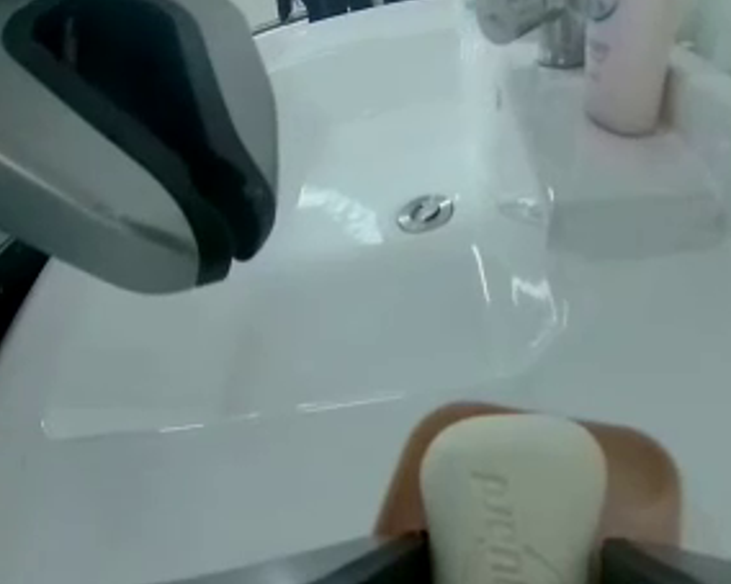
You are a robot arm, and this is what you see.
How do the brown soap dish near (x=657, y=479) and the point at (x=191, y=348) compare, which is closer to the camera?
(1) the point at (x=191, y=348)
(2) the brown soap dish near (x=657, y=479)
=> 2
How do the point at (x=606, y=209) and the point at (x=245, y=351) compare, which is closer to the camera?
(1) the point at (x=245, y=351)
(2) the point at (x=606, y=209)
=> 2
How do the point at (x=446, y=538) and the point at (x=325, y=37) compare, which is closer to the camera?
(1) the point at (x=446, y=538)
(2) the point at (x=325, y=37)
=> 1
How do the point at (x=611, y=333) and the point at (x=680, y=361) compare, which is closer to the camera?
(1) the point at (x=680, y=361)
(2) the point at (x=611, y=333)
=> 1
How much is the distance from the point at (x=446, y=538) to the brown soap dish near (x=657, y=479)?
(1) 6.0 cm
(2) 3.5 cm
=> 1
